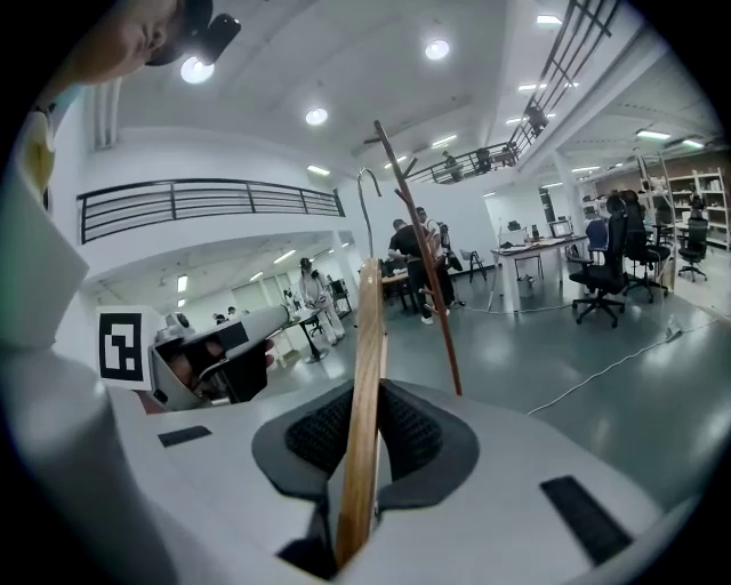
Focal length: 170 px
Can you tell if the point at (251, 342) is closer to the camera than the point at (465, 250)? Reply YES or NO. YES
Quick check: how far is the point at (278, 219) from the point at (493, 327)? 4.73 metres
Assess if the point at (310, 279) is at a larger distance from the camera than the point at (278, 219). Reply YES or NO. NO
